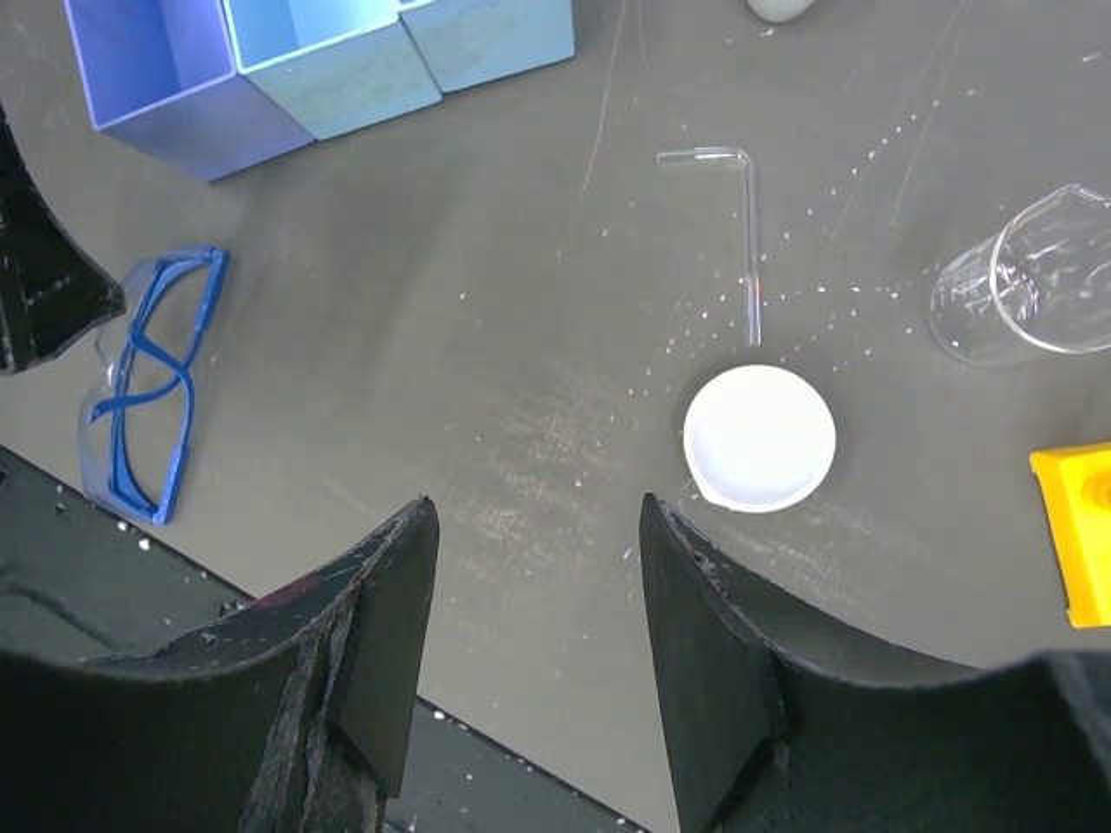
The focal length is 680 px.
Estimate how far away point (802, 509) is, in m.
0.32
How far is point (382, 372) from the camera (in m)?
0.35
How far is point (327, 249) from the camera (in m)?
0.36
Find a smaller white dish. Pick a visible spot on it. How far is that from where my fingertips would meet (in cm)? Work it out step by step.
Where the fingertips would meet: at (538, 514), depth ≈ 14.9 cm
Smaller white dish: at (757, 429), depth ≈ 31.1 cm
Forward = object depth - fingertip depth = 31.1 - 14.9 = 16.2 cm
Right of the fingertips ≈ 9.6 cm
Down from the fingertips ≈ -1.7 cm
Distance = √(forward² + right² + down²) = √(16.2² + 9.6² + (-1.7)²) = 18.9 cm
